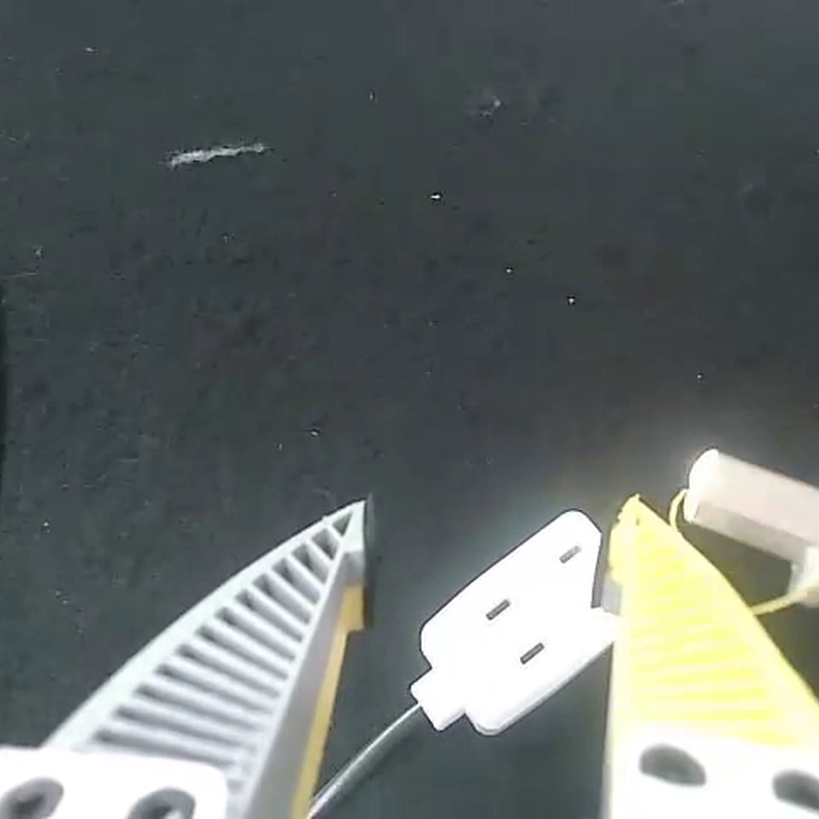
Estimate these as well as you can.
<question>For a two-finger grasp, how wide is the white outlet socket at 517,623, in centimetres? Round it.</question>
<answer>3 cm</answer>
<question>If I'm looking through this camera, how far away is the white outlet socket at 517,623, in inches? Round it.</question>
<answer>7 in</answer>
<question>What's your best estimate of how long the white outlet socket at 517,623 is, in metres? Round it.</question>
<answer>0.05 m</answer>
